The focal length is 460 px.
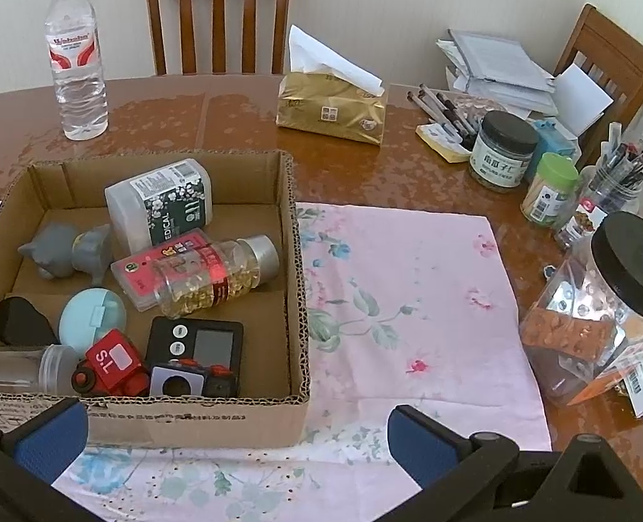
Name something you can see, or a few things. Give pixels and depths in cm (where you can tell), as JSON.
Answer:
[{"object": "clear tube", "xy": [17, 368]}, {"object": "large black-lidded jar", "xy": [606, 306], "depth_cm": 29.3}, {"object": "light blue round case", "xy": [92, 309], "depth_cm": 30.6}, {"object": "black timer", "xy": [195, 343], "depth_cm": 31.8}, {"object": "gold tissue pack", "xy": [331, 109], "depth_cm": 53.4}, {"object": "water bottle", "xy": [76, 62]}]

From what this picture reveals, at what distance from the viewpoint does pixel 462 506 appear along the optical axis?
0.07 m

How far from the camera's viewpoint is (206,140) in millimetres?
533

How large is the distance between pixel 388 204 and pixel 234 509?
0.34 metres

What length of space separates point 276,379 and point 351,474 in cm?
8.6

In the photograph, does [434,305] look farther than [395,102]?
No

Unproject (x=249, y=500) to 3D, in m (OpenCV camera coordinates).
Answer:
(-0.042, 0.155, 0.273)

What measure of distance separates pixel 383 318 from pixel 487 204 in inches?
8.87

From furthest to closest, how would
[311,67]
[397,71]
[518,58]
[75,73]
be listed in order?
[397,71], [518,58], [311,67], [75,73]

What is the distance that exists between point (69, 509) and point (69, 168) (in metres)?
0.40

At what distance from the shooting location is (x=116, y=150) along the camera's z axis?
505 millimetres

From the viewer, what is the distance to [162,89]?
61.0 centimetres

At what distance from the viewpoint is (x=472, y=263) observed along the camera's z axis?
446mm

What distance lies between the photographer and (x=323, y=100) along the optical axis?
0.53 metres

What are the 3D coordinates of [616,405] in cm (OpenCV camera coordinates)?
(28.5, 12.5, 36.0)

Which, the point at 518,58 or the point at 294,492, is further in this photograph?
the point at 518,58

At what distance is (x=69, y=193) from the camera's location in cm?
39.7

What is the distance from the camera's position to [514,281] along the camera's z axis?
0.44 meters
